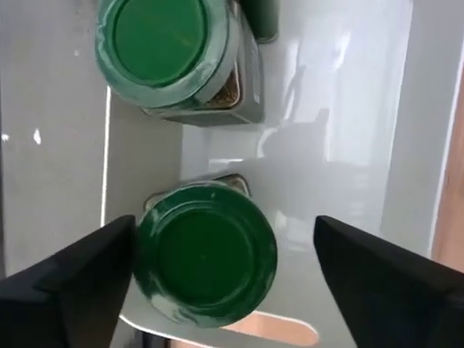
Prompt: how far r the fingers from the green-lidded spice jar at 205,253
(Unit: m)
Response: 0.019 metres

